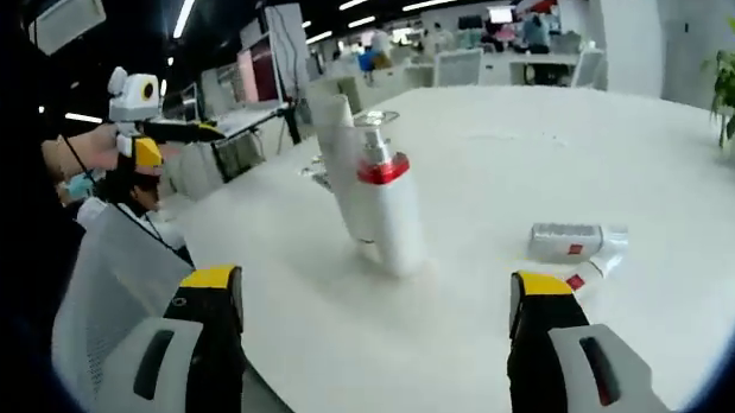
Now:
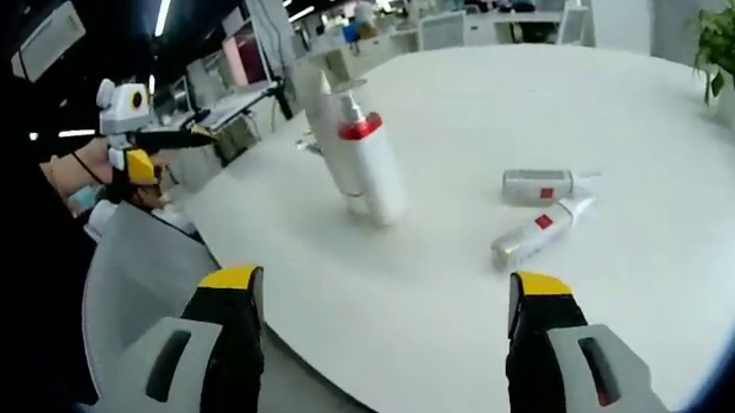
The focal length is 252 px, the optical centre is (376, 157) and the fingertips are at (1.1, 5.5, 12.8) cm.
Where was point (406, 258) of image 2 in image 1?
[422, 317]
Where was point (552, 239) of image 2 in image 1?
[581, 300]
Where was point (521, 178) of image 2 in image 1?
[552, 233]
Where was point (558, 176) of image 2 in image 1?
[588, 231]
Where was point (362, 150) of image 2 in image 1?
[384, 195]
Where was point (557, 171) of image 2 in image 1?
[587, 226]
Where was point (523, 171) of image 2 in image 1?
[553, 225]
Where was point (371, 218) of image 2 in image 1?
[384, 268]
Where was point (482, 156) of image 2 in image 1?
[506, 205]
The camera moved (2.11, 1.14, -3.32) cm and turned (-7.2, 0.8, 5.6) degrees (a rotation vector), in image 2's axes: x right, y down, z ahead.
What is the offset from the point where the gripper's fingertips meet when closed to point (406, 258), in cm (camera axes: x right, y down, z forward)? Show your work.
Match in image 1: (422, 317)
Lens distortion: too large to triangulate
Depth: about 24.5 cm
Right of the camera: about 3.1 cm
Down from the camera: about 10.5 cm
Offset = (right, down, depth) - fingertips = (3.1, 10.5, 24.5) - (1.1, 5.5, 12.8) = (2.0, 5.0, 11.7) cm
If I closed now, would that point be between the fingertips? no
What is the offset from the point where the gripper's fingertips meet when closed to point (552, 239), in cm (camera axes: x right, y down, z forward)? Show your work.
Match in image 1: (581, 300)
Lens distortion: too large to triangulate
Depth: about 19.0 cm
Right of the camera: about 17.0 cm
Down from the camera: about 7.9 cm
Offset = (right, down, depth) - fingertips = (17.0, 7.9, 19.0) - (1.1, 5.5, 12.8) = (15.9, 2.4, 6.2) cm
If I closed now, would that point be between the fingertips? no
